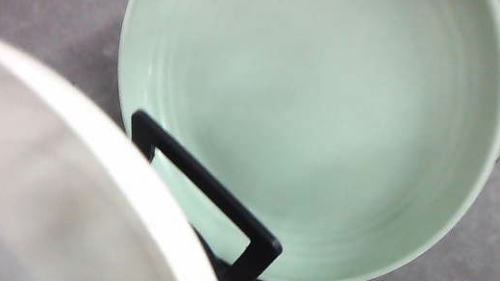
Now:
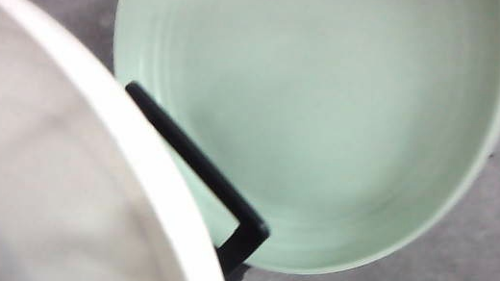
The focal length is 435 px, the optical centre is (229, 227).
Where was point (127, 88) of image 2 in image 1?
[134, 117]
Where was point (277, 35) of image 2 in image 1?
[278, 53]
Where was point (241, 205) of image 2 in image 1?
[251, 222]
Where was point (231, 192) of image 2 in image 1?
[241, 210]
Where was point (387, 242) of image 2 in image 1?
[400, 251]
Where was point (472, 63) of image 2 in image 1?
[474, 70]
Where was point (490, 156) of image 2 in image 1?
[497, 161]
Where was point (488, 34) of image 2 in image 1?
[488, 41]
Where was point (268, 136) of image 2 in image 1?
[275, 152]
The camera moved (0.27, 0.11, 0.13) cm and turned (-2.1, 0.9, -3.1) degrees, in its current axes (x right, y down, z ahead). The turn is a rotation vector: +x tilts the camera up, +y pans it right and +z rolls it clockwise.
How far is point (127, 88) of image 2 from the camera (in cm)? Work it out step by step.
Same point in image 1: (134, 117)
Lens distortion: small
Without the rotation = (134, 117) rotated by (2.1, -0.9, 3.1) degrees = (132, 94)
Parallax in y = 94 - 88 = 6 px, too small to triangulate
Depth ≈ 23.1 cm
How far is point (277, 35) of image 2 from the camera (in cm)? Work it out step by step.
Same point in image 1: (278, 53)
Lens distortion: small
Without the rotation = (278, 53) rotated by (2.1, -0.9, 3.1) degrees = (282, 37)
Parallax in x = 282 - 277 = 5 px, too small to triangulate
Depth ≈ 23.6 cm
